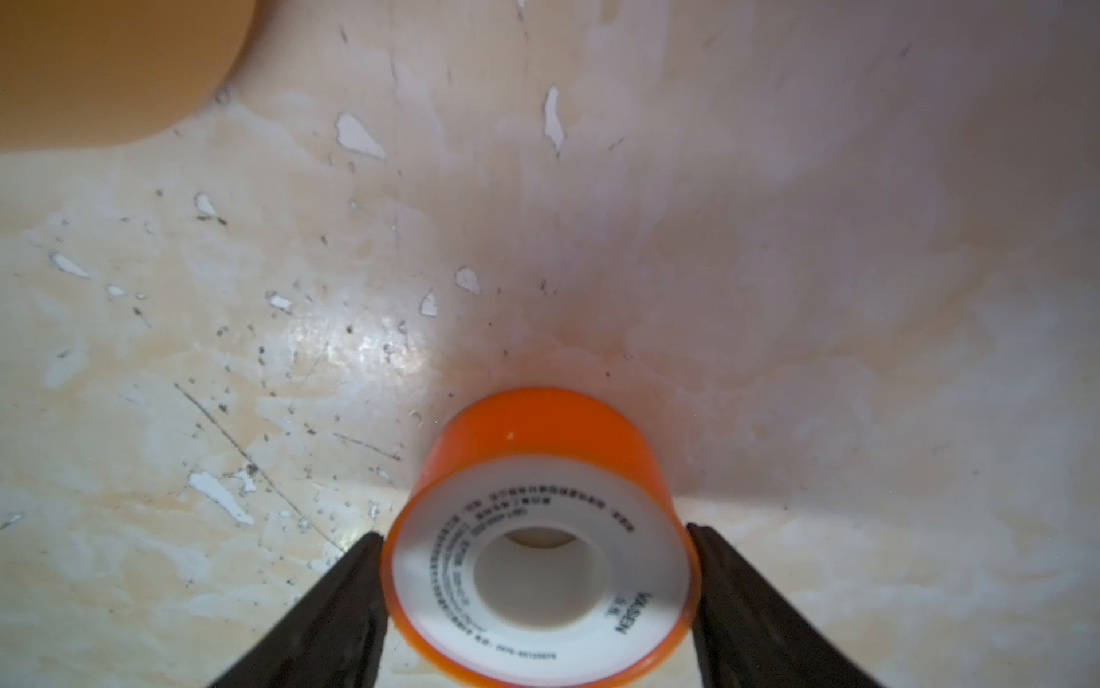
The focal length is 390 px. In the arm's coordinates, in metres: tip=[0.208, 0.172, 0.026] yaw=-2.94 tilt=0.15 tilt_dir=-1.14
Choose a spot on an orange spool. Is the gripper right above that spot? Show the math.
Orange spool: pixel (535, 441)
Going straight down, the gripper lands at: (543, 497)
Gap right in the picture ≈ -0.001 m
Gap up in the picture ≈ 0.033 m
Picture right, in the arm's axes = (cos(yaw), sin(yaw)) = (cos(-2.94), sin(-2.94)) = (-0.980, -0.200)
Picture up, in the arm's axes = (-sin(yaw), cos(yaw)) = (0.200, -0.980)
Move = gap right × picture right + gap up × picture up = -0.001 × (-0.980, -0.200) + 0.033 × (0.200, -0.980) = (0.008, -0.032) m
New position = tip + move = (0.208, 0.172) + (0.008, -0.032) = (0.216, 0.140) m
Length of the move = √(0.008² + (-0.032)²) = 0.033 m
Lined up (within 0.02 m)? 0.033 ≥ 0.02, so no
